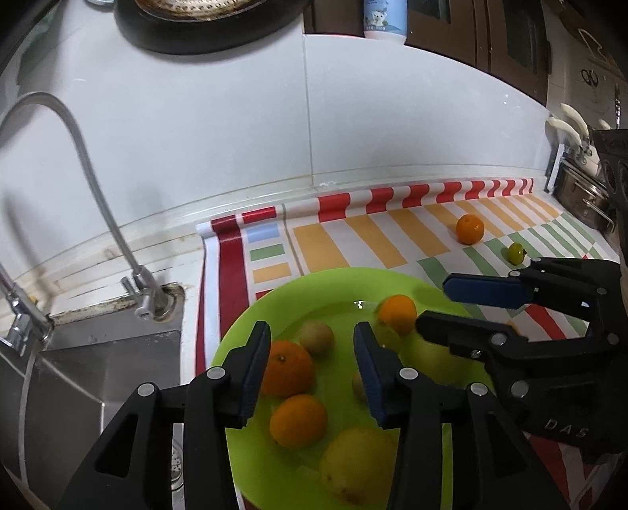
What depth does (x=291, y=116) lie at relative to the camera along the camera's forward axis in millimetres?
250

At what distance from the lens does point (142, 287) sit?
210 mm

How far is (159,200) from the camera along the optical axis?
258 mm

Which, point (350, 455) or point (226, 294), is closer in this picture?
point (350, 455)

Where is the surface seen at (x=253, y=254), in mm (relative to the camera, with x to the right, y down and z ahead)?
(-72, -1, 285)

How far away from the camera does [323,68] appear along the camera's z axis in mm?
219

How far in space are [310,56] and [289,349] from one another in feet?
0.954

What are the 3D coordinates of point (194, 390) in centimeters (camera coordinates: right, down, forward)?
(-3.9, 4.4, 6.4)

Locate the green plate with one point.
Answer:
(251, 318)

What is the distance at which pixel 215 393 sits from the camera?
6.6 centimetres

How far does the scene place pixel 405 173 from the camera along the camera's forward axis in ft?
1.112

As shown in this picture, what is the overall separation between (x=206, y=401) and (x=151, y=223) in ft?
0.946

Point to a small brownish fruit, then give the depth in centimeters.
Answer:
[316, 337], 16.9 centimeters

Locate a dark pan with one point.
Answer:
(204, 20)

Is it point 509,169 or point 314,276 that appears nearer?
point 314,276

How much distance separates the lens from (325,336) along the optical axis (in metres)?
0.171

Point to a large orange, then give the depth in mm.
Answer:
(289, 372), 138 mm

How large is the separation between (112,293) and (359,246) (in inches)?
13.30

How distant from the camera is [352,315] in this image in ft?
0.672

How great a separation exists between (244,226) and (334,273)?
5.36 inches

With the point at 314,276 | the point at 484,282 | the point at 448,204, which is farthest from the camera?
the point at 448,204

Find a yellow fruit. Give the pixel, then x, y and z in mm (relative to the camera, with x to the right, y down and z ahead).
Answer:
(354, 464), at (20, 98, 82)
